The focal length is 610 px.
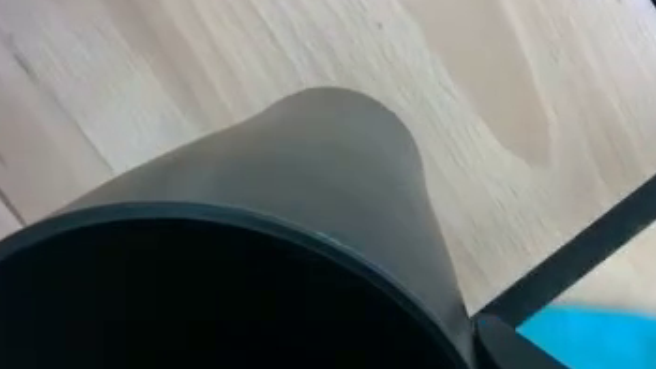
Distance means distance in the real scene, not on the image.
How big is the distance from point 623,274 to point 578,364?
0.064 meters

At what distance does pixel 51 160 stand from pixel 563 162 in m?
0.287

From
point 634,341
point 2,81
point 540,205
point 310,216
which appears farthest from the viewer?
point 2,81

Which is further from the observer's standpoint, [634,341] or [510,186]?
[634,341]

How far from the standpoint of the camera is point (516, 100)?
22.3 centimetres

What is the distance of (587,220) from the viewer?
22.1 centimetres

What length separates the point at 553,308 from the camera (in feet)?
1.169

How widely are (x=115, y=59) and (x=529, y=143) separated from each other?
0.489 ft

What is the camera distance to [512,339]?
90 mm

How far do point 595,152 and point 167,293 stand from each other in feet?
0.530

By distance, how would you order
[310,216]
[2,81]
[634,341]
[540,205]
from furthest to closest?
[2,81]
[634,341]
[540,205]
[310,216]

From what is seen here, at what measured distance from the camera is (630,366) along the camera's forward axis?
352 mm

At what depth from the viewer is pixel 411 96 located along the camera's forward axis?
22.3cm

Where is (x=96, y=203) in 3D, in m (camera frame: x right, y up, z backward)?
(-0.027, -0.003, -0.079)

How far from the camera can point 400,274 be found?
7.5 centimetres

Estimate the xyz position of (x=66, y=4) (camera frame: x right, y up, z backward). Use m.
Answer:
(-0.087, 0.060, -0.228)

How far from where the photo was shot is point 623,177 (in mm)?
222

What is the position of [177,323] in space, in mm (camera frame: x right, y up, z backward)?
(-34, -32, -145)

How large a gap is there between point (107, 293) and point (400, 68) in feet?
0.439

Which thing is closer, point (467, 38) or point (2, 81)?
point (467, 38)

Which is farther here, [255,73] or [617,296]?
[617,296]

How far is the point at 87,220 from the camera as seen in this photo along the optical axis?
0.076 m

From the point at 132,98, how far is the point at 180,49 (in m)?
0.024
